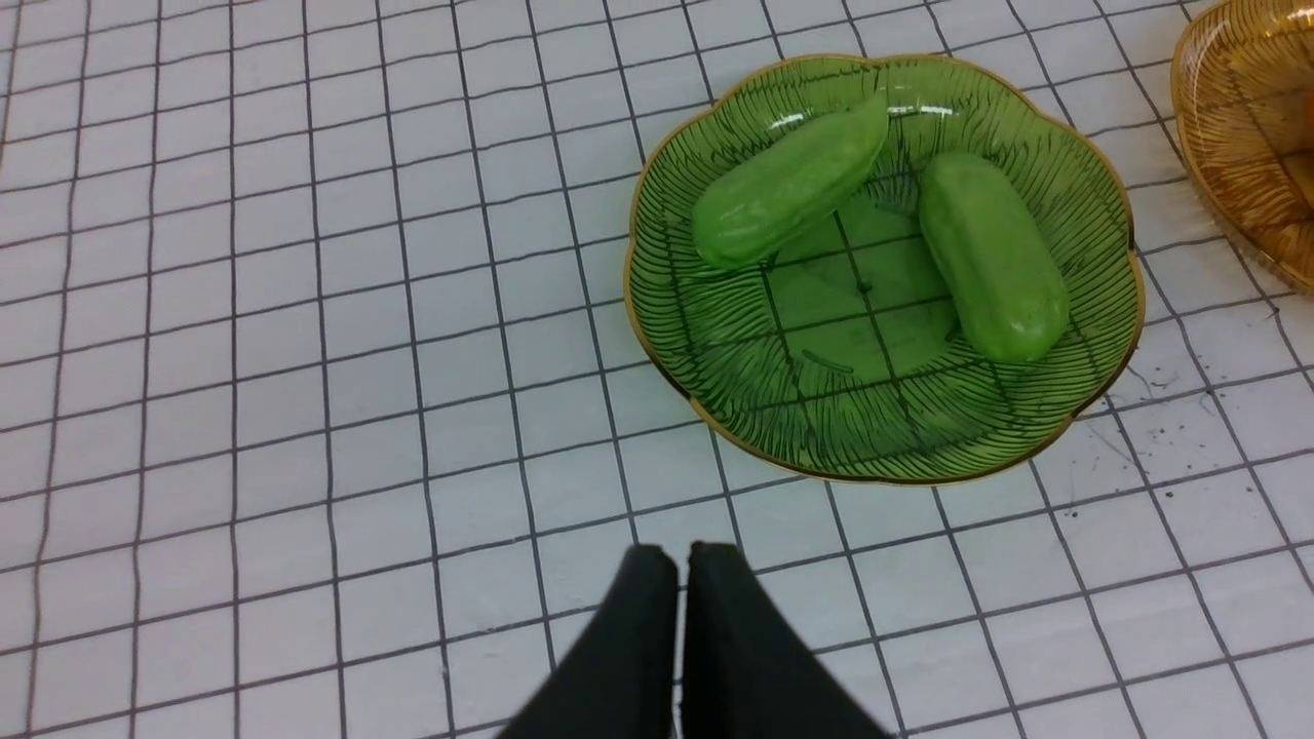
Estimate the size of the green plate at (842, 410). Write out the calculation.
Real size ≈ 24.4 cm
Opposite edges: (625, 267), (1140, 272)
Apparent size = √((1140 − 625)² + (272 − 267)²) = 515 px
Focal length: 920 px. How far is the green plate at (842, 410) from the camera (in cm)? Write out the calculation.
Depth = focal length × real size / apparent size = 920 × 24.4 / 515 = 43.6 cm
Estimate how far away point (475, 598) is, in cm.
43.4
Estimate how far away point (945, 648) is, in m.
0.411
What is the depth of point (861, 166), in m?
0.474
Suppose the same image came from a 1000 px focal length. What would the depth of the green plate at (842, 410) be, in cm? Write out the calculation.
Depth = focal length × real size / apparent size = 1000 × 24.4 / 515 = 47.4 cm
